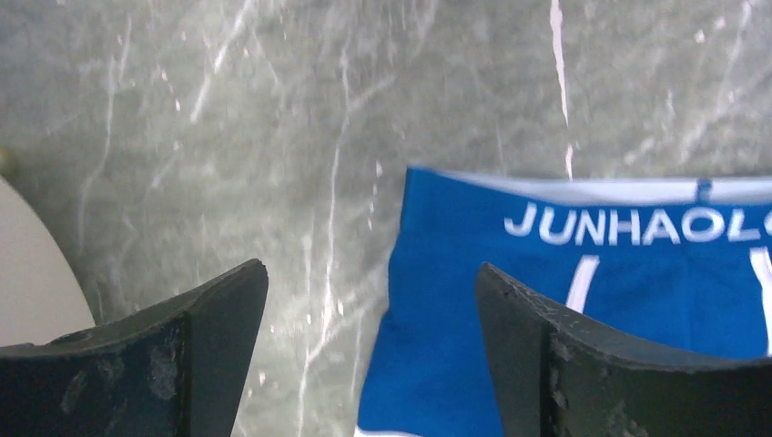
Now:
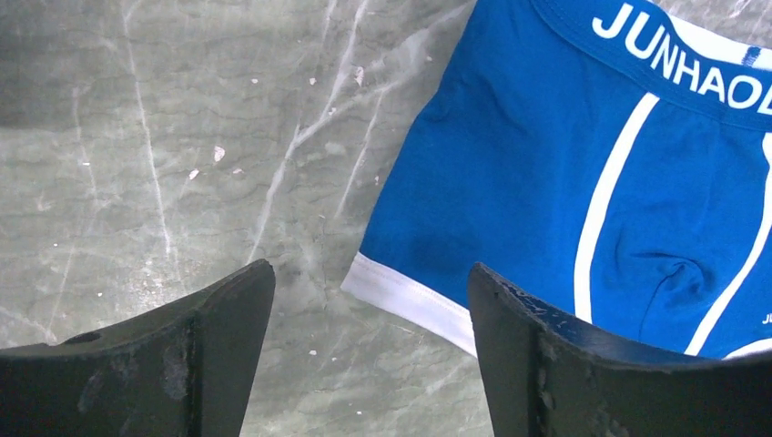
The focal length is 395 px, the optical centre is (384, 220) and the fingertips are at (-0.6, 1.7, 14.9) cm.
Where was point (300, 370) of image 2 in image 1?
out of view
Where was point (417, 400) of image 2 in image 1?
out of view
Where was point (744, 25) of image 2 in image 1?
[698, 162]
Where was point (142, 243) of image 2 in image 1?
out of view
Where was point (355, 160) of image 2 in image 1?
[353, 362]
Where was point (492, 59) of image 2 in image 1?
[422, 280]
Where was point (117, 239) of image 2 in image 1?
out of view
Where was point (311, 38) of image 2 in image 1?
[301, 295]
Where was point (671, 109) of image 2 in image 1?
[617, 263]
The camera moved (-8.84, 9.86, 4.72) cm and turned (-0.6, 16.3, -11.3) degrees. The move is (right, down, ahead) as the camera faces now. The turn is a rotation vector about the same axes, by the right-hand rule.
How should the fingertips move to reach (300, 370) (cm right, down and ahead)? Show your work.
Same point in image 1: out of view, so can't triangulate
Depth by eye ≈ 19.2 cm
Right of the camera = (x − centre x) × depth ÷ focal length = (300 − 384) × 19.2 ÷ 395 = -4.1 cm
Down from the camera = (y − centre y) × depth ÷ focal length = (370 − 220) × 19.2 ÷ 395 = 7.3 cm
Offset = (right, down, depth) − fingertips = (-4.1, 7.3, 19.2) − (-0.6, 1.7, 14.9) = (-3.5, 5.6, 4.3) cm
Between the fingers? no
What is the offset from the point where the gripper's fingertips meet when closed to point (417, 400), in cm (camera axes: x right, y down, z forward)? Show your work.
Same point in image 1: out of view, so can't triangulate
Depth by eye ≈ 21.3 cm
Right of the camera = (x − centre x) × depth ÷ focal length = (417 − 384) × 21.3 ÷ 395 = 1.8 cm
Down from the camera = (y − centre y) × depth ÷ focal length = (400 − 220) × 21.3 ÷ 395 = 9.7 cm
Offset = (right, down, depth) − fingertips = (1.8, 9.7, 21.3) − (-0.6, 1.7, 14.9) = (2.4, 8.0, 6.4) cm
Between the fingers? no
